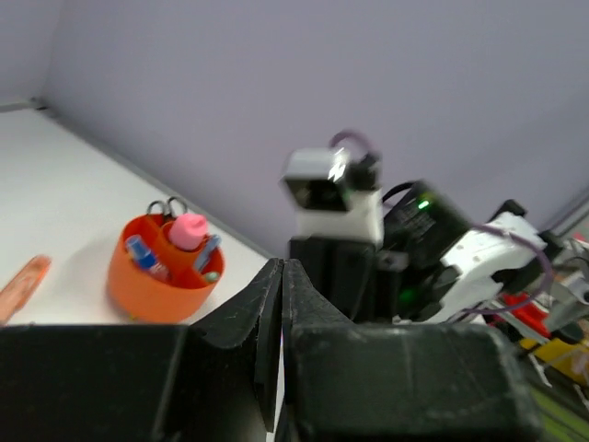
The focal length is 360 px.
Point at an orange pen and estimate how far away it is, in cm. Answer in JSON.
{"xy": [17, 292], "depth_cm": 42.1}
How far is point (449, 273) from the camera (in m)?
0.358
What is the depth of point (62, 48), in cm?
72.6
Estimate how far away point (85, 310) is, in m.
0.464
